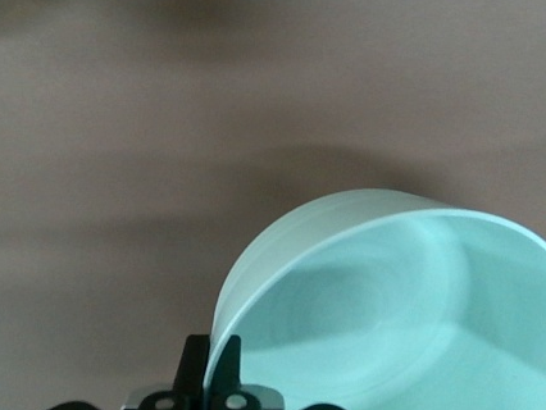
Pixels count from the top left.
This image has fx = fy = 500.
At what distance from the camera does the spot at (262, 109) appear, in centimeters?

Approximately 19.1 cm.

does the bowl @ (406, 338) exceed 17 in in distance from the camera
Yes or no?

no

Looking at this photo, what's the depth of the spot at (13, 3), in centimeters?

The depth is 16.4 cm.

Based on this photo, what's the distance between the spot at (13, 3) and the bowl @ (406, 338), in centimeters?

The distance is about 18.9 cm.

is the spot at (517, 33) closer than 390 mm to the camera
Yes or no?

yes

